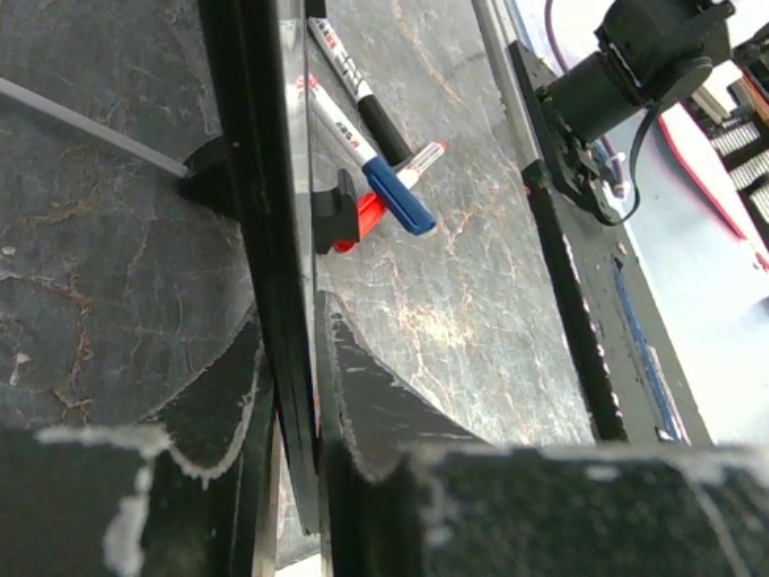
Question: I need to line up with the marker at pixel 368,102. How far sideways (m)?
Answer: The side-to-side move that centers the gripper on the marker at pixel 368,102 is 0.035 m right.

Question: What's the along-axis gap between the gripper tips and the marker at pixel 368,102 (m)?
Answer: The forward distance from the fingertips along the tool axis to the marker at pixel 368,102 is 0.201 m.

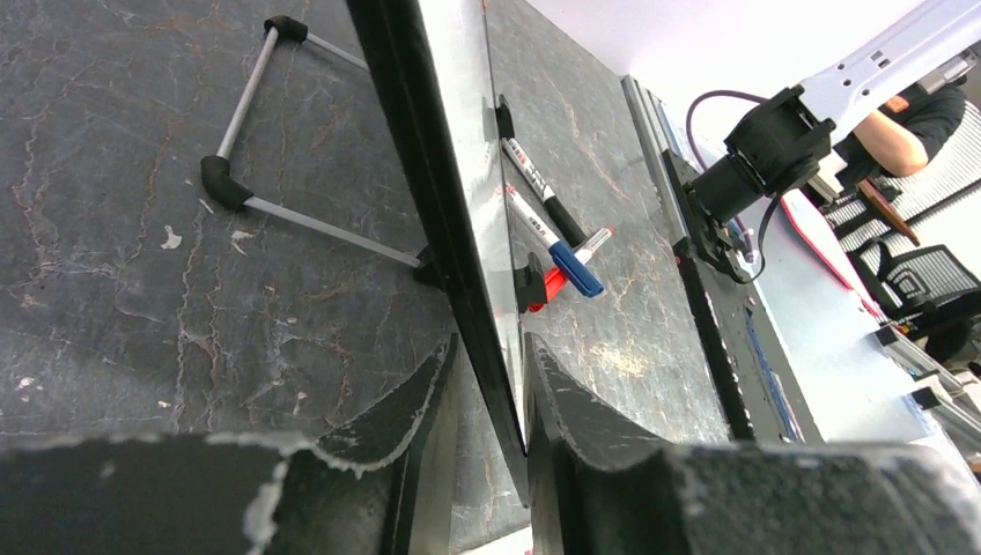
Question: I need to line up with the marker at pixel 583,280. How far sideways (m)?
Answer: The side-to-side move that centers the gripper on the marker at pixel 583,280 is 0.055 m right.

Question: What's the along-axis gap between the gripper tips and the marker at pixel 583,280 (m)?
Answer: The forward distance from the fingertips along the tool axis to the marker at pixel 583,280 is 0.117 m.

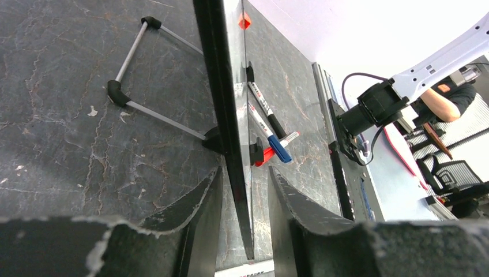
Question: I need to line up with the marker at pixel 281,152. How far sideways (m)?
Answer: The side-to-side move that centers the gripper on the marker at pixel 281,152 is 0.045 m right.

Question: What's the along-axis gap between the gripper tips and the marker at pixel 281,152 (m)?
Answer: The forward distance from the fingertips along the tool axis to the marker at pixel 281,152 is 0.114 m.

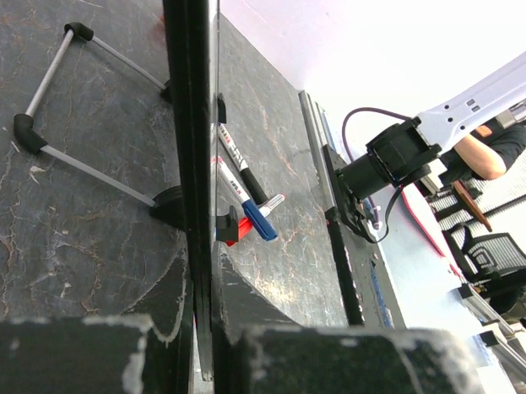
Question: I need to line up with the marker at pixel 264,229. How far sideways (m)?
Answer: The side-to-side move that centers the gripper on the marker at pixel 264,229 is 0.051 m right.

Question: What's the along-axis gap between the gripper tips and the marker at pixel 264,229 (m)?
Answer: The forward distance from the fingertips along the tool axis to the marker at pixel 264,229 is 0.108 m.

